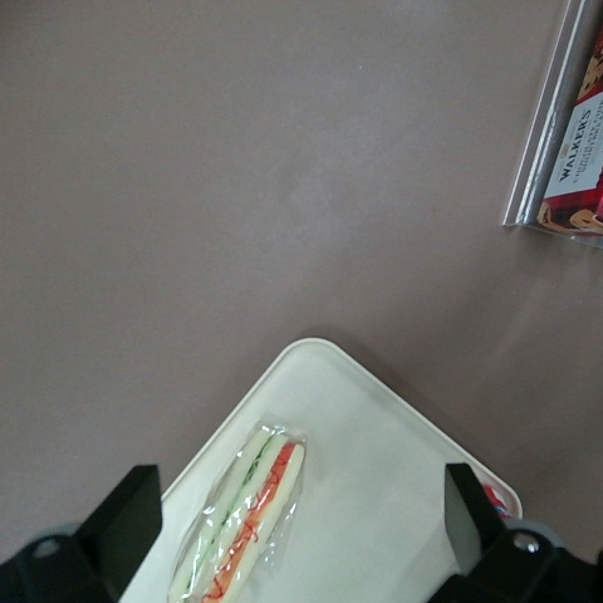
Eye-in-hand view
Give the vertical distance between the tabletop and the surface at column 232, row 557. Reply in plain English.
Its height is 2.5 cm.
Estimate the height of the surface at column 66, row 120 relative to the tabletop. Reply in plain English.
It's 0.0 cm up.
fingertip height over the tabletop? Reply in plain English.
The drop is 25.8 cm.
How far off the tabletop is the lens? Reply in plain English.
It's 40.7 cm up.
